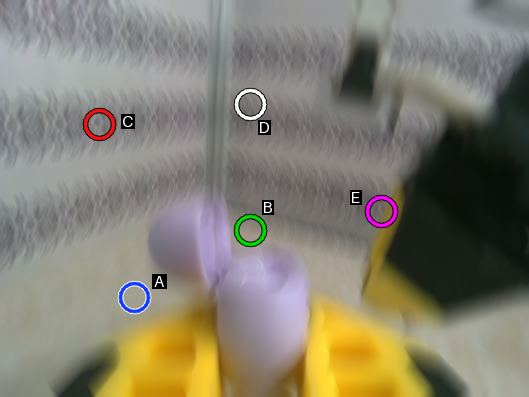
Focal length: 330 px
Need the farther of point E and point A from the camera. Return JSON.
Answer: {"value": "point E"}
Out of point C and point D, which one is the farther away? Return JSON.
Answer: {"value": "point D"}
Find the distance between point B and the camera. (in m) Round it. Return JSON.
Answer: {"value_m": 0.66}
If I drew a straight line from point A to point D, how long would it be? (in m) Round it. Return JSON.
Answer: {"value_m": 0.48}
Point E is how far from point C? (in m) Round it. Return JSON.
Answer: {"value_m": 0.54}
